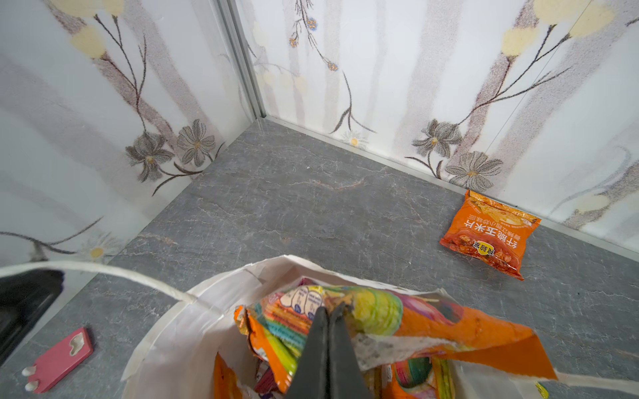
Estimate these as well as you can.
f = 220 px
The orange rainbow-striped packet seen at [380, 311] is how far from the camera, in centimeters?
10 cm.
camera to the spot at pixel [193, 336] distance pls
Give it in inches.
7 in.
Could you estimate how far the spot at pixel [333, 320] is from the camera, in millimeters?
82 mm.
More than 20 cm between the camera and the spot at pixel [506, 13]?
Yes.
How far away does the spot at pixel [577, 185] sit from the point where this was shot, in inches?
17 in.
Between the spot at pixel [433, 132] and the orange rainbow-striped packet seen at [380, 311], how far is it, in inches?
19 in.
